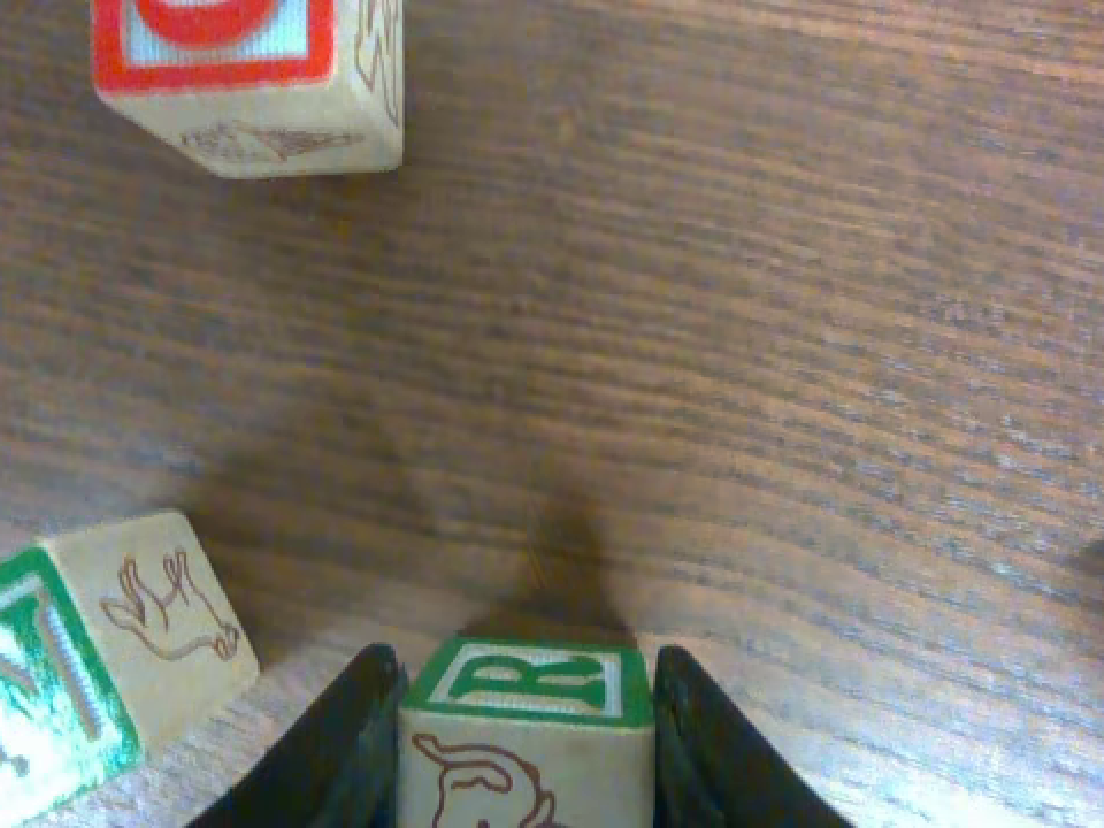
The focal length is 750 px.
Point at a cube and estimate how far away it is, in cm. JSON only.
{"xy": [523, 714], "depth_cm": 8.2}
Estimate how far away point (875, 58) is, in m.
0.11
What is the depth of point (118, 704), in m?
0.09
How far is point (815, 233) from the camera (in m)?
0.11
